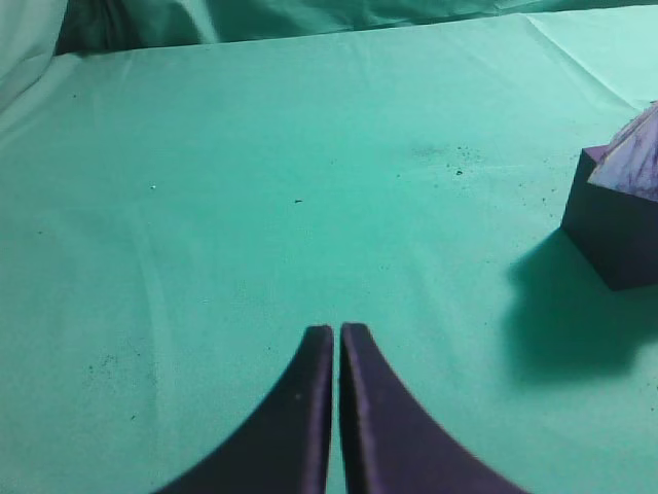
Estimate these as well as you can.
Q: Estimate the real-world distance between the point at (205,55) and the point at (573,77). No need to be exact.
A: 421mm
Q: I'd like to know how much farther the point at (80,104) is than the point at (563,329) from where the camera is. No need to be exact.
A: 267mm
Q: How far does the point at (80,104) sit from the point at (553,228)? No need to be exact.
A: 485mm
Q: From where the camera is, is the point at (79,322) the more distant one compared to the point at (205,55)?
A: no
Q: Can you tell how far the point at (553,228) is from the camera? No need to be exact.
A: 347mm
